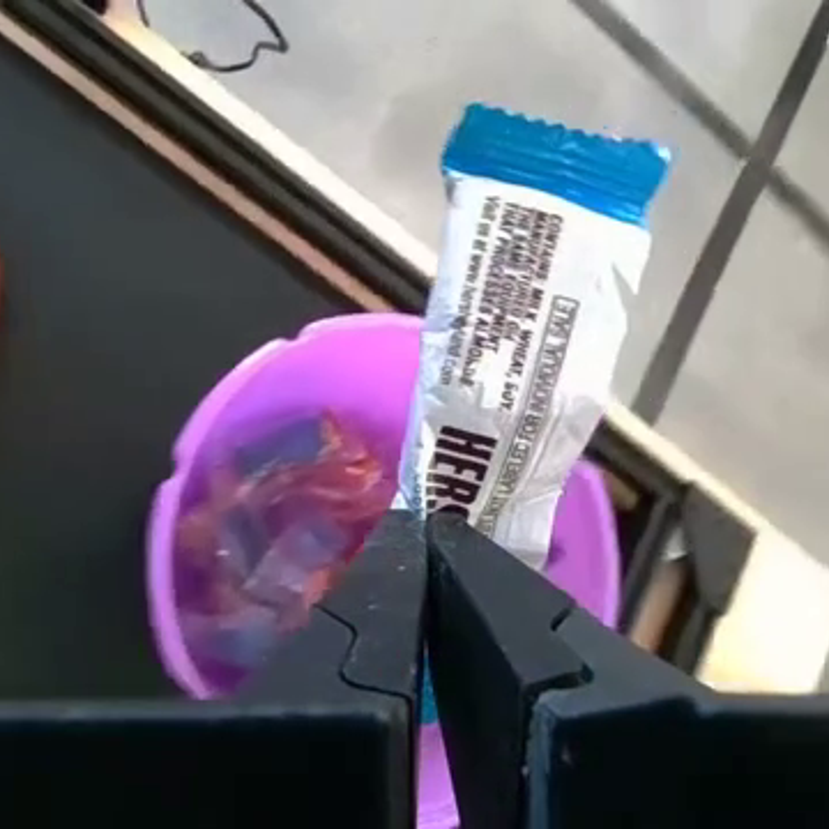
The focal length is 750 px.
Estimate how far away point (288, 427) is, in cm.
36.5
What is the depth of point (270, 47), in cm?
137.1
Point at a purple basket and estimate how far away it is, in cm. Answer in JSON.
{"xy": [298, 519], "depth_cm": 35.5}
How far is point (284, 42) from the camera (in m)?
1.384
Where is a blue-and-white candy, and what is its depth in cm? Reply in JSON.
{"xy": [533, 300], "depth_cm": 10.9}
